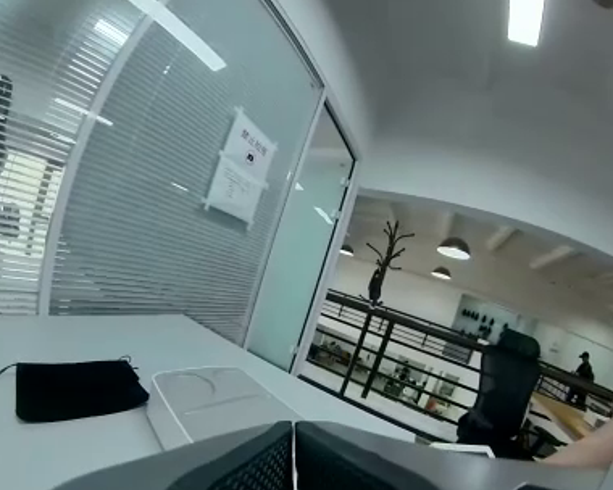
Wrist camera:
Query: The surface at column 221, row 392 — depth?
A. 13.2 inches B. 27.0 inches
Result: A
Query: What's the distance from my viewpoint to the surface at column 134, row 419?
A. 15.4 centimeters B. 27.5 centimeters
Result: B
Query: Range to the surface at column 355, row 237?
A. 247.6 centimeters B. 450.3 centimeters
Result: B
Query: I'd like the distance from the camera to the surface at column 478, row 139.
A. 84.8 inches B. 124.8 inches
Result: A
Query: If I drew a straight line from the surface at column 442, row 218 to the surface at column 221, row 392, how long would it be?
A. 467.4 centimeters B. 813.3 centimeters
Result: A
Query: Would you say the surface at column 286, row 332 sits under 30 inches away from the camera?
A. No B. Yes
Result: A
